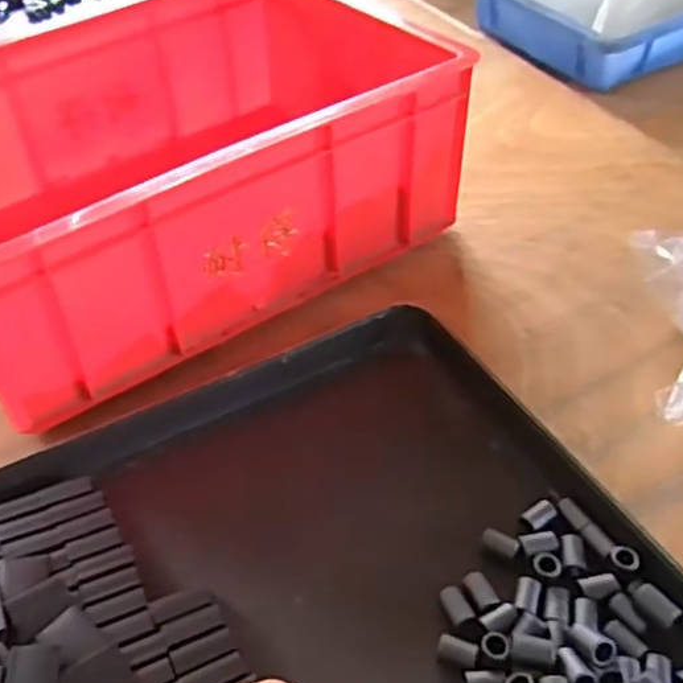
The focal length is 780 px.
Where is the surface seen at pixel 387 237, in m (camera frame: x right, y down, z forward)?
(0.035, -0.081, 0.621)

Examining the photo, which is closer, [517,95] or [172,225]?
[172,225]

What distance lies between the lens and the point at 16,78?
644 millimetres

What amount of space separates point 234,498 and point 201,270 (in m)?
0.158

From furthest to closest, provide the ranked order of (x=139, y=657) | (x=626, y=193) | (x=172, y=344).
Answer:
(x=626, y=193), (x=172, y=344), (x=139, y=657)

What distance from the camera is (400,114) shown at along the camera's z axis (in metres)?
0.551

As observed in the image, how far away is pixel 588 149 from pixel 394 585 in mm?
464

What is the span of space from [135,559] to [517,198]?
1.444ft

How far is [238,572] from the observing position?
43.7 centimetres

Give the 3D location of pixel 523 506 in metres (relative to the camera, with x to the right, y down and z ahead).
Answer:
(0.107, 0.098, 0.471)

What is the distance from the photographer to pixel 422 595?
1.399 ft

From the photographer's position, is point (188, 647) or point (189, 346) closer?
point (188, 647)

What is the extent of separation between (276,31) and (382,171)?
0.252m

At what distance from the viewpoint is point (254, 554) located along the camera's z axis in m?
0.449

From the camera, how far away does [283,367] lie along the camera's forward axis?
540mm

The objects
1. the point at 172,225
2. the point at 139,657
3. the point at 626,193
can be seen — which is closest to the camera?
the point at 139,657

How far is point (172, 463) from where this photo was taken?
503 millimetres

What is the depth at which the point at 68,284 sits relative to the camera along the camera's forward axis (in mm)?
465

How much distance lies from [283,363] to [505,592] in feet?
0.688

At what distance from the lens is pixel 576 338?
0.571m

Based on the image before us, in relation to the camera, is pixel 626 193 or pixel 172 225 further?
pixel 626 193

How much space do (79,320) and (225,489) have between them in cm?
14.2

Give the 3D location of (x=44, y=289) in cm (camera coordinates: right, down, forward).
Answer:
(-17.8, -3.1, 45.7)
